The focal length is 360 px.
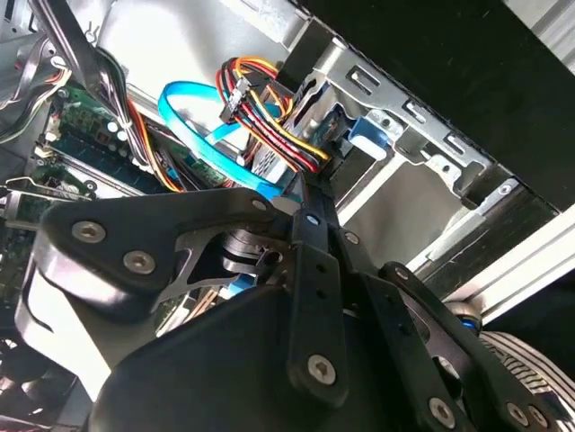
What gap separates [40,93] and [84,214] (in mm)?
258

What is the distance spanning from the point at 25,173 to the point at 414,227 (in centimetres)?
32.2

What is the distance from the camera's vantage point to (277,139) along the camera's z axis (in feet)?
0.498

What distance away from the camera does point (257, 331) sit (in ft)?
0.241

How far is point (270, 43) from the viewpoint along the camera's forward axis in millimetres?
271

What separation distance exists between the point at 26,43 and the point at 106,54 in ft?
0.136

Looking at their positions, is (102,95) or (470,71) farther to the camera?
(102,95)

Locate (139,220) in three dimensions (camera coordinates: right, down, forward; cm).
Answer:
(-3.4, 0.1, 8.2)

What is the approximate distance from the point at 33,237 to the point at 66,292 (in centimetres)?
35.0

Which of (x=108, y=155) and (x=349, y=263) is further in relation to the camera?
(x=108, y=155)

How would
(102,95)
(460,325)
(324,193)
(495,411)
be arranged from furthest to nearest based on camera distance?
(102,95) > (324,193) > (460,325) > (495,411)

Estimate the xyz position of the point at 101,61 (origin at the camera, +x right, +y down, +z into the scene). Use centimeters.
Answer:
(-10.5, -8.7, 20.2)

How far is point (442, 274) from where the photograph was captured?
169 mm

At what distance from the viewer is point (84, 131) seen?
0.964 ft

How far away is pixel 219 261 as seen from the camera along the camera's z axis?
10.6 cm

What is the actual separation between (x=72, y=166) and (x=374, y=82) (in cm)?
27.4

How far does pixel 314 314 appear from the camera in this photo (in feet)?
0.246

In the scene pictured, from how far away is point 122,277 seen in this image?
2.64 inches

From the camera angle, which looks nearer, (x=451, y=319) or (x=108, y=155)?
(x=451, y=319)

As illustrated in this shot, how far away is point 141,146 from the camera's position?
0.243m

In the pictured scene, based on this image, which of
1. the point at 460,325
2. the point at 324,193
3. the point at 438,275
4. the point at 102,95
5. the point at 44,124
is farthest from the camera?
the point at 44,124

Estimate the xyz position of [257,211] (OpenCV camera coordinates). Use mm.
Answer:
(-9, -1, 109)
